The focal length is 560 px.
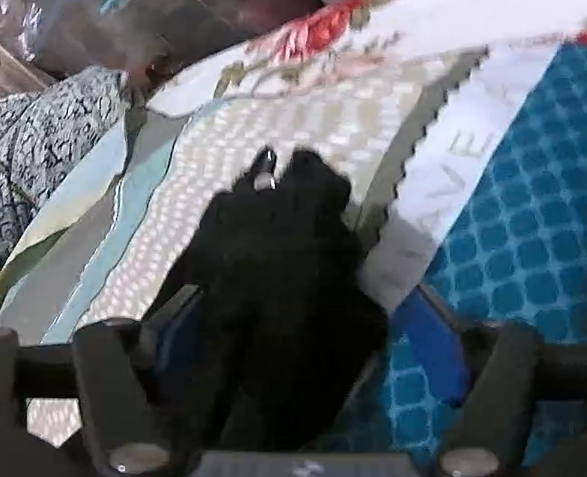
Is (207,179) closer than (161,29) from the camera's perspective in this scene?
Yes

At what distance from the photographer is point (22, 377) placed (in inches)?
3.12

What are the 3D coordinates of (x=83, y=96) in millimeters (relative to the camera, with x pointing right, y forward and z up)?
(-274, 669, 177)

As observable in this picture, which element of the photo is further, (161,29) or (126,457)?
(161,29)

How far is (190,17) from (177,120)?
0.911ft

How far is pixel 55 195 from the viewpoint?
62.5cm

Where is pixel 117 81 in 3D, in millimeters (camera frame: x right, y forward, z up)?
(-226, 664, 194)

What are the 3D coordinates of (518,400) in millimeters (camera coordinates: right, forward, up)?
(31, 71, -23)

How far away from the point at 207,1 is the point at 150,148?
0.811 feet

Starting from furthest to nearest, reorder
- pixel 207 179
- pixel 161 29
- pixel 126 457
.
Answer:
1. pixel 161 29
2. pixel 207 179
3. pixel 126 457

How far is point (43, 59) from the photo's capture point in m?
1.13

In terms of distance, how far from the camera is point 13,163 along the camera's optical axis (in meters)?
0.68

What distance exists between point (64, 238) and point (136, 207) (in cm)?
19.6

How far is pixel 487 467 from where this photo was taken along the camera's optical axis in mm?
58

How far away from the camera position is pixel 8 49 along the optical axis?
118.0 cm

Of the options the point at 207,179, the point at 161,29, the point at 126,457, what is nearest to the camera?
the point at 126,457

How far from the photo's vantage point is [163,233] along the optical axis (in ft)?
1.09

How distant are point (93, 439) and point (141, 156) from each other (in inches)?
18.60

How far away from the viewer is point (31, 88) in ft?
4.04

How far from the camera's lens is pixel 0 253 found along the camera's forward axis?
65.9cm

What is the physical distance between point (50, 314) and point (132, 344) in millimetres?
389

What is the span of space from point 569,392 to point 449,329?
0.084ft
